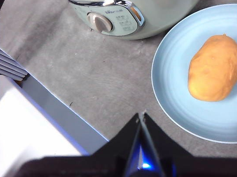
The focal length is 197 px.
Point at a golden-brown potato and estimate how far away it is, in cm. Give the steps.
Pixel: (215, 68)
Opposite edges: (196, 98), (233, 39)
Size in the image = sqrt((233 - 196)^2 + (98 - 39)^2) = 70 px
True size: about 8.8 cm
Distance = focal length * true size / size in the image = 197 * 8.8 / 70 = 24.8 cm
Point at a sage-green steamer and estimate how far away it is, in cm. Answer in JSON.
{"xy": [173, 2], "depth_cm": 27.9}
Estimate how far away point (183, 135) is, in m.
0.278
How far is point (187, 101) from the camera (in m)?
0.288
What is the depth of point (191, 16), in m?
0.309
